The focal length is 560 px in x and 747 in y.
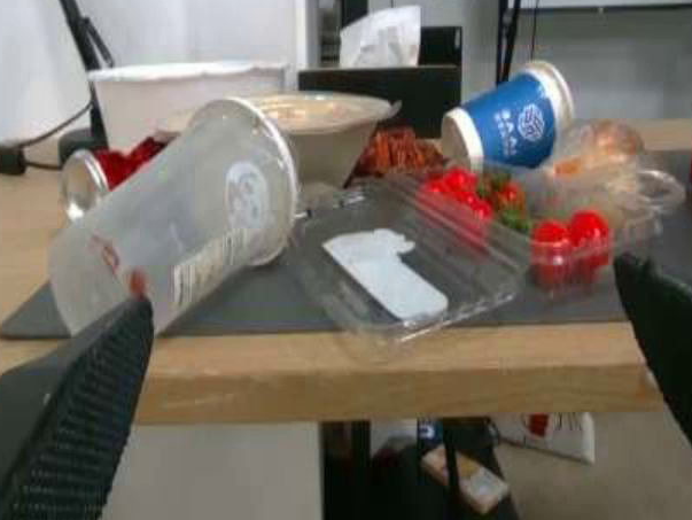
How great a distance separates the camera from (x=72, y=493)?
88 millimetres

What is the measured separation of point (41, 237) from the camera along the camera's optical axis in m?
0.446

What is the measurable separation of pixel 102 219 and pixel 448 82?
590 millimetres

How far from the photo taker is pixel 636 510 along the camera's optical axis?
1.311 metres

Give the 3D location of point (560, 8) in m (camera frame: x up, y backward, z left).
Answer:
(0.856, -2.528, -0.978)

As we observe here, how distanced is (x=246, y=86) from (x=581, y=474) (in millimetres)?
1233

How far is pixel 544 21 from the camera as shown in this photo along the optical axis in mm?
2826

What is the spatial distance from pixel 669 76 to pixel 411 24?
2.715 metres

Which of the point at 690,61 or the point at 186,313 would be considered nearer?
the point at 186,313

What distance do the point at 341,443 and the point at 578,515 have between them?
1.832 feet

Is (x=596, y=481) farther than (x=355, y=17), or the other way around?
(x=596, y=481)

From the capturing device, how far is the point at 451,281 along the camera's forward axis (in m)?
0.322

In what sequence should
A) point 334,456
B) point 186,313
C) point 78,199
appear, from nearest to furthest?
point 186,313 < point 78,199 < point 334,456

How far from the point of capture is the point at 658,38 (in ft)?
9.432

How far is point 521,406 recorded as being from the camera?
0.266 meters

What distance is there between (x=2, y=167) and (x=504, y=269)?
0.598 metres

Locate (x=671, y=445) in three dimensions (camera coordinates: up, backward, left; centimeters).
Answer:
(-37.5, -151.4, -87.7)

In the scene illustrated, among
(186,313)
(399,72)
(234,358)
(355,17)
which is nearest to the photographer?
(234,358)

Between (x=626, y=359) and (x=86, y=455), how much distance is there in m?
0.243

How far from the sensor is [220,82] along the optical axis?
1.718 feet

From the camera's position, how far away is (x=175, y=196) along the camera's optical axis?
283 millimetres

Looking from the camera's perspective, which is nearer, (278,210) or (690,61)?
(278,210)

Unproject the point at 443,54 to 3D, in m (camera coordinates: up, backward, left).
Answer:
(0.719, -2.606, -0.461)
